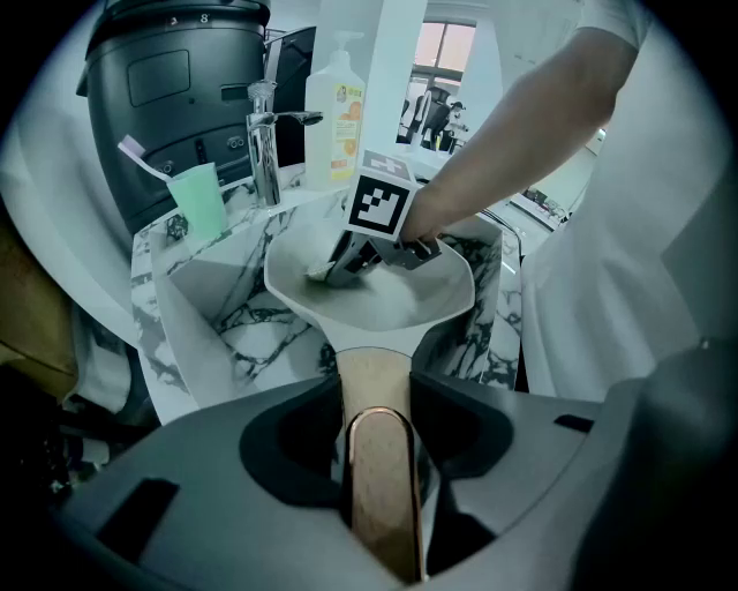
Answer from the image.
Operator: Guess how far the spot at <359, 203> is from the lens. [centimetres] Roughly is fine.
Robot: About 16 centimetres.
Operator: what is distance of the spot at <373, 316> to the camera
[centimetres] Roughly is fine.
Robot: Maybe 29 centimetres.
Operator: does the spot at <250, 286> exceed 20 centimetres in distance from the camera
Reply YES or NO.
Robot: YES
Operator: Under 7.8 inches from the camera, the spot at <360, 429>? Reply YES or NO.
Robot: YES
